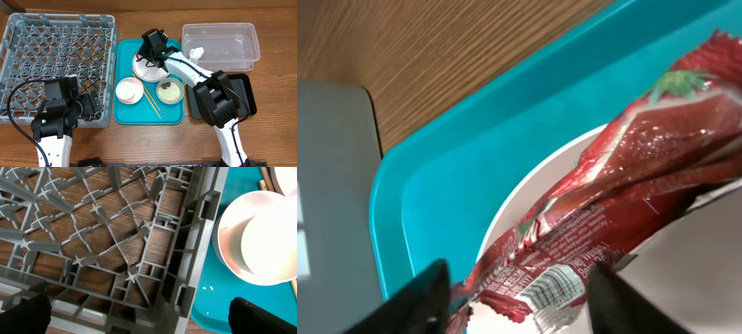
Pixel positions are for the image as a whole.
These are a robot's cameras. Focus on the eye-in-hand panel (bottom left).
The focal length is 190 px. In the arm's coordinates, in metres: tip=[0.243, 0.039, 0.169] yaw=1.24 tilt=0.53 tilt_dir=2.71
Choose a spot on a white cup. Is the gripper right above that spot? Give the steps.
White cup: pixel (274, 251)
Going straight down, the gripper lands at: (133, 273)
Offset right in the image ≈ 0.147 m
Offset up in the image ≈ 0.028 m
Image right, in the arm's axes = (cos(yaw), sin(yaw)) = (cos(1.24), sin(1.24)) = (0.325, 0.946)
Image up, in the arm's axes = (-sin(yaw), cos(yaw)) = (-0.946, 0.325)
Move = offset right * image right + offset up * image up = 0.147 * (0.325, 0.946) + 0.028 * (-0.946, 0.325) = (0.021, 0.148) m
New position = tip + move = (0.243, 0.039) + (0.021, 0.148) = (0.264, 0.187) m
Distance to move = sqrt(0.021^2 + 0.148^2) = 0.149 m
Lined up (within 0.02 m)? 0.149 >= 0.02, so no
